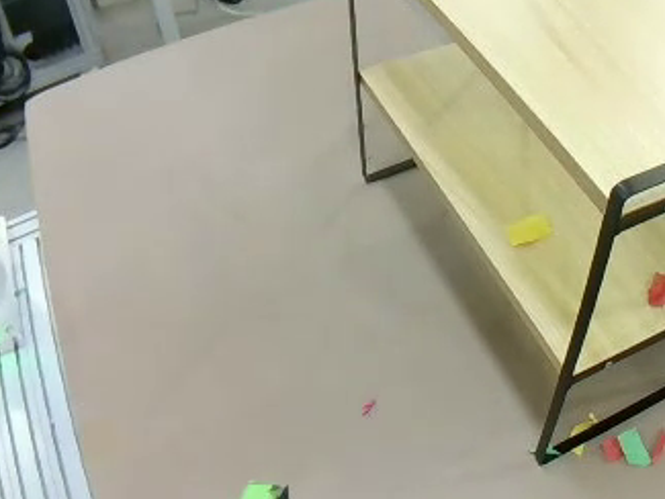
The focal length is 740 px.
**Tell me the distance between the camera and pixel (x=528, y=152). Use cm. No need to be exact.**
66

**what is distance between pixel (x=287, y=426) and pixel (x=528, y=152)
Use cm. No need to be exact.**
34

**Roughly how far is pixel (x=248, y=381) from pixel (x=533, y=365) in the actual scene in cm? No need to be exact.**
28

**How far is pixel (x=248, y=381) from me, looking through this camera in cm? No need to be exact.**
72

**Give me the range from the camera to pixel (x=246, y=248). Use cm. No need to be exact.**
83

**What's the camera depth reading for pixel (x=287, y=426) in cm? No need to be exact.**
69

**How far is pixel (x=533, y=365) from me, looking through this camera in cm? No need to be exact.**
70

**Estimate how far from the lens pixel (x=273, y=277) is. Use cm. No need to be exact.**
80

